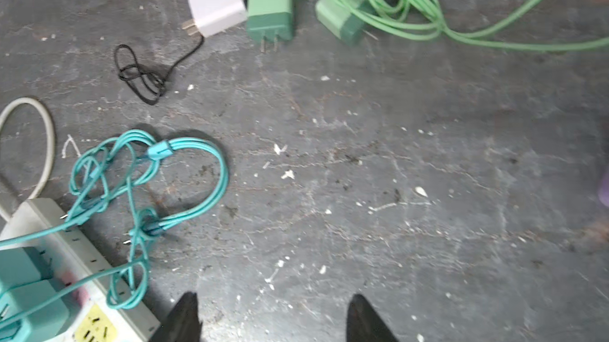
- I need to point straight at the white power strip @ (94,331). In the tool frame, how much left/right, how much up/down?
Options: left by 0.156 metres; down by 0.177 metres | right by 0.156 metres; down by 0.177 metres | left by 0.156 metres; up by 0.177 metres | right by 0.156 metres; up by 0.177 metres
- left by 0.156 metres; down by 0.177 metres
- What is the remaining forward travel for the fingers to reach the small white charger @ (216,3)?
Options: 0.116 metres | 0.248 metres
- 0.248 metres
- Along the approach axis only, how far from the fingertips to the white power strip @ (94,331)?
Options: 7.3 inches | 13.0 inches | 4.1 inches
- 4.1 inches
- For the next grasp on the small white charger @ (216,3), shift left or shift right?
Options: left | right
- left
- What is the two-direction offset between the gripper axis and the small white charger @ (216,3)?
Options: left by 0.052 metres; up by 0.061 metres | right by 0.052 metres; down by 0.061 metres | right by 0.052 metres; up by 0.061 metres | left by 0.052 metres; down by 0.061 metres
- left by 0.052 metres; up by 0.061 metres
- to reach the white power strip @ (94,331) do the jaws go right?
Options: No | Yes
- No
